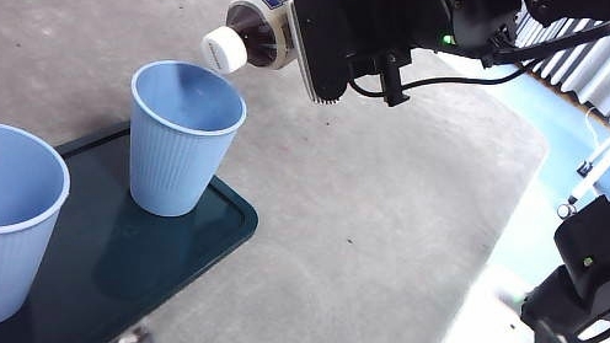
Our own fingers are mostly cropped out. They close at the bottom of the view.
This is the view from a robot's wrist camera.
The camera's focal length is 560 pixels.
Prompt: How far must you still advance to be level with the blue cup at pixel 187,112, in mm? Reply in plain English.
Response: Along the gripper's pointing direction, the blue cup at pixel 187,112 lies ahead of the fingertips by 362 mm.

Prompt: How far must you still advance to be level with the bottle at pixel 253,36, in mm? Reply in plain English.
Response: Along the gripper's pointing direction, the bottle at pixel 253,36 lies ahead of the fingertips by 337 mm.

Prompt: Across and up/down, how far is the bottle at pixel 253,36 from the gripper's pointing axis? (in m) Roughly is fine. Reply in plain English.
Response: To center the bottle at pixel 253,36 on the tool axis, the gripper moves 0.07 m to the left and 0.04 m up.

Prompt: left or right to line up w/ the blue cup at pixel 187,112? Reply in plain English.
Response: In the photo, the blue cup at pixel 187,112 is found to the left of the gripper.

